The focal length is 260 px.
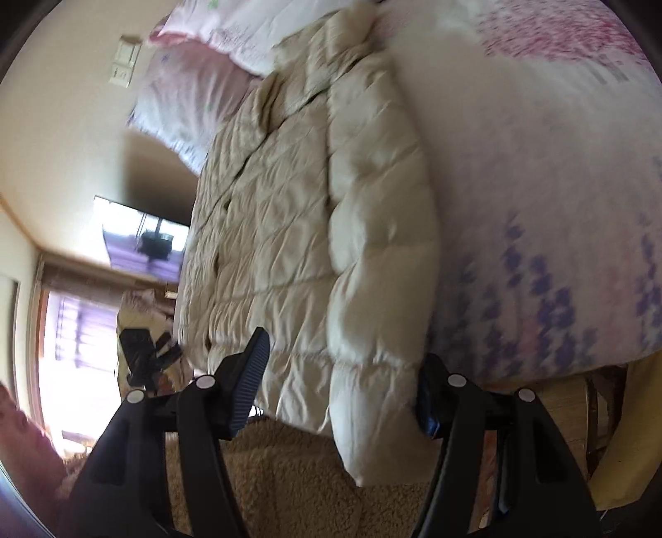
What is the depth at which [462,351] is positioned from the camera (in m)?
0.098

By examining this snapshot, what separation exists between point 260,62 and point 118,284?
148.05 inches

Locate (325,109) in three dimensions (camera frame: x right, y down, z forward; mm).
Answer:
(-4, -149, 199)

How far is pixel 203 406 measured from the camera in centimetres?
6.2

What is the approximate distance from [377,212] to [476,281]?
5.5 cm

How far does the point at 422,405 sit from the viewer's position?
0.076 m

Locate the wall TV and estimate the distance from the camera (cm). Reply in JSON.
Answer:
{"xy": [141, 240], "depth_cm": 247.4}

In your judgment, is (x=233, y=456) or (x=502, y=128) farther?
(x=233, y=456)

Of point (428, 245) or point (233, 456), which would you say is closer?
point (428, 245)

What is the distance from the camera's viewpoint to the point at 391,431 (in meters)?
0.080

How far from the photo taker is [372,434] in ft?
0.271

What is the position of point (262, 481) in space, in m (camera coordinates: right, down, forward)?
(-0.070, 0.220, 0.191)

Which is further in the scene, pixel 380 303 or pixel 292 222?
pixel 292 222

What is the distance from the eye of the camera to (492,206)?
3.95 inches

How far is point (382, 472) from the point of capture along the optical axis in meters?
0.079

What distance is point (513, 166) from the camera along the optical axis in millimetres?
93

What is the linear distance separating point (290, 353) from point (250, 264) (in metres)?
0.102

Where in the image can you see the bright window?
(75, 331)

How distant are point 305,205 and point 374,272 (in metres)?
0.088
